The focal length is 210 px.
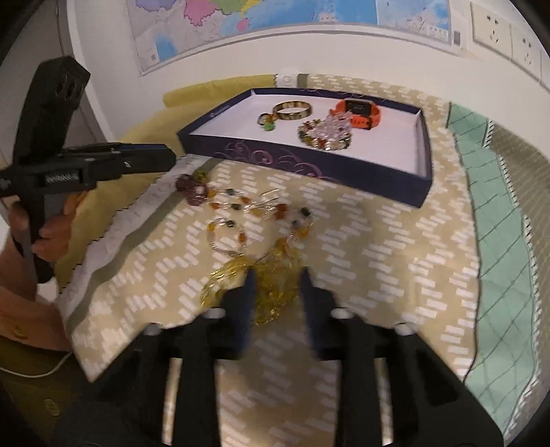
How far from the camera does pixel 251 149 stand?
0.200 meters

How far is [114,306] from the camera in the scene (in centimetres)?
12.2

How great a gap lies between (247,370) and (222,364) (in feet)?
0.050

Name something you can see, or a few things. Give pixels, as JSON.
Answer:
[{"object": "gold chain", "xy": [271, 292]}, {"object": "yellow bead strand", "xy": [271, 275]}]

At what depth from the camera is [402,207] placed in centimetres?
15.3

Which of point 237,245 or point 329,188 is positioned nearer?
point 237,245

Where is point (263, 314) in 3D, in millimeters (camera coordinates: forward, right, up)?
(116, -8, -55)

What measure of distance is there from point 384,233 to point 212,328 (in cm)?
12.7

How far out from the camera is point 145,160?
0.428ft

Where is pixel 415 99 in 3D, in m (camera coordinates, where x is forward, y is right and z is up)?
(0.258, 0.235, 0.208)

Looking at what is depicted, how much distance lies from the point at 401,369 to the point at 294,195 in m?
0.151

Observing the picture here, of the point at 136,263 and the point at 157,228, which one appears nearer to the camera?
the point at 136,263

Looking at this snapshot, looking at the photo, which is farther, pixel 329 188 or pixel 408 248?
pixel 329 188

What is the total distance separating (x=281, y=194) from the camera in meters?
0.182

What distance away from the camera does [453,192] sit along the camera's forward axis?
15.3 centimetres

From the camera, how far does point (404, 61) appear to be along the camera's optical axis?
0.769 feet

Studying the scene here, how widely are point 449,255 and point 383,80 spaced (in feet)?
1.083

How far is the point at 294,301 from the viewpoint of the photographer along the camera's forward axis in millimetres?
119
